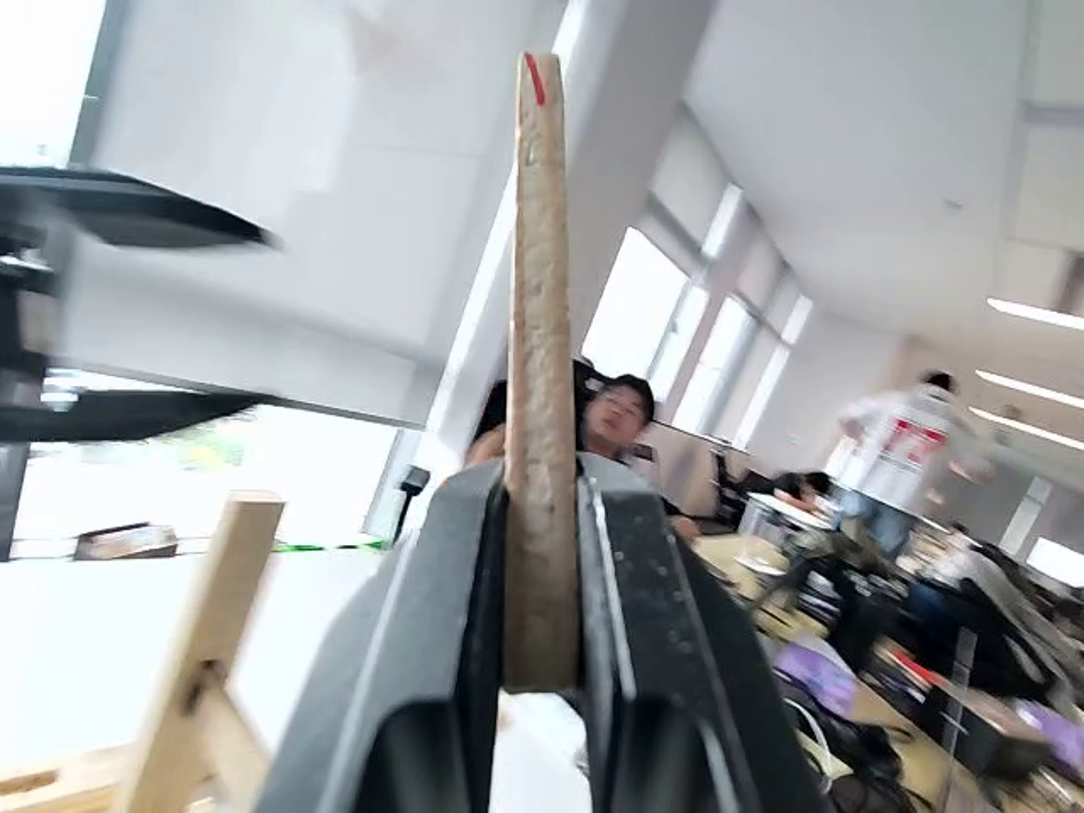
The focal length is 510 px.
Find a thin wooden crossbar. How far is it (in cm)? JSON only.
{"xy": [544, 322], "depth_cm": 9.5}
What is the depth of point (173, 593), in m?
0.533
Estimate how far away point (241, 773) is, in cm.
24.4
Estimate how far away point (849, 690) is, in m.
0.895
